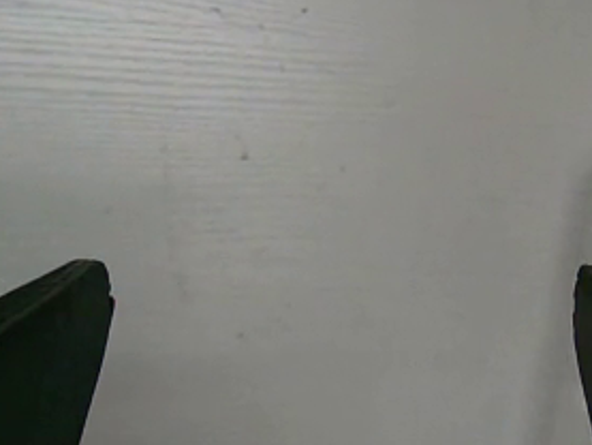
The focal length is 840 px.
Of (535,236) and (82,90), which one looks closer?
(82,90)

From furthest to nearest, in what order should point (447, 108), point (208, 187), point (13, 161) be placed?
point (447, 108), point (208, 187), point (13, 161)

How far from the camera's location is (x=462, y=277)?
0.380 m

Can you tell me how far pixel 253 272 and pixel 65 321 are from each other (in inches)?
8.54

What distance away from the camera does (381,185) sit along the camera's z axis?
1.204 feet

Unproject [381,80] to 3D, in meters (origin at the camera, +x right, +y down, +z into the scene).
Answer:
(0.038, -0.063, 0.365)

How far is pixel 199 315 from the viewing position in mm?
346

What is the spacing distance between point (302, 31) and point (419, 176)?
8.2cm

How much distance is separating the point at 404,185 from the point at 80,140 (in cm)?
13.8

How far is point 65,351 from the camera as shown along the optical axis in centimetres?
13.6

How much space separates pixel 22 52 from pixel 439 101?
0.575 feet

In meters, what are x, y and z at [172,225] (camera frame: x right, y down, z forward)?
(-0.049, 0.001, 0.341)

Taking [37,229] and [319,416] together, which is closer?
[37,229]

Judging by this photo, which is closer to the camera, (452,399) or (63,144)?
(63,144)

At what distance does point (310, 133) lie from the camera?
356 millimetres

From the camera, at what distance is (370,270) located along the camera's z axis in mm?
366

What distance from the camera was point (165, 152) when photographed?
33.9cm

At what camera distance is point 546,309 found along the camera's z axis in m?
0.394

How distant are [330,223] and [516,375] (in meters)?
0.118

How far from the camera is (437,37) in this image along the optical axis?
0.372 m

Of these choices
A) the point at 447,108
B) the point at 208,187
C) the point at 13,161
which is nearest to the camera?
the point at 13,161

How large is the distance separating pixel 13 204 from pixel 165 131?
0.063 meters

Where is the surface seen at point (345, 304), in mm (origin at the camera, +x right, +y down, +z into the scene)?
(22, 35, 364)
